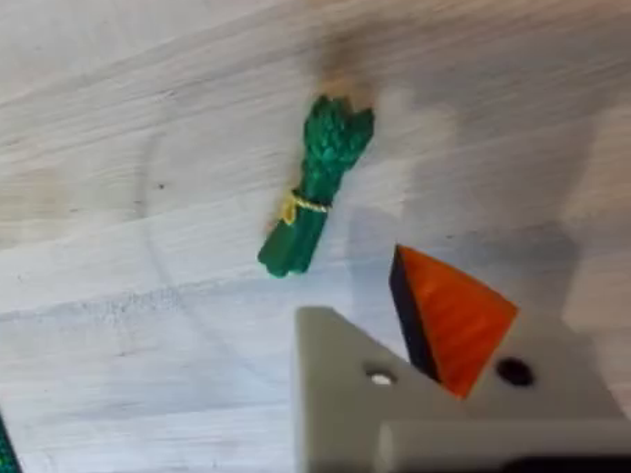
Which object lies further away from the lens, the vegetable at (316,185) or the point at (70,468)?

point at (70,468)

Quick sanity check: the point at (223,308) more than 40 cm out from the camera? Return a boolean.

False

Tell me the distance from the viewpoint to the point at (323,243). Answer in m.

0.289

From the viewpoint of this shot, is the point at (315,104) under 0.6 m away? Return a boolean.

True

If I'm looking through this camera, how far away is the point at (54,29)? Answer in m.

0.291

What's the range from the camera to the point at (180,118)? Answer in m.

0.288

